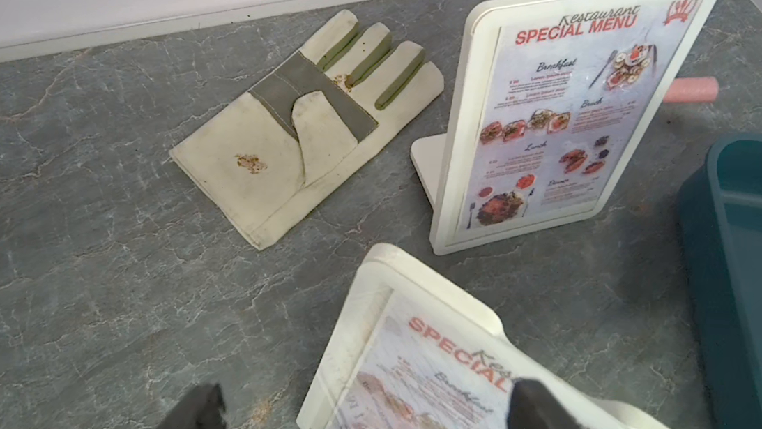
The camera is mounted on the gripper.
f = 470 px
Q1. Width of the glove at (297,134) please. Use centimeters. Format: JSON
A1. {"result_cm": 13.1}

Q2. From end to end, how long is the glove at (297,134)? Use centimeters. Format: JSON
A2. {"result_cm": 24.0}

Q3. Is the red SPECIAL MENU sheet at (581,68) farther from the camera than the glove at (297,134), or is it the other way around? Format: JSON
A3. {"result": "glove"}

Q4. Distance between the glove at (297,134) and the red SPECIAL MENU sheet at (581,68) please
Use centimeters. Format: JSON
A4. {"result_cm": 25.4}

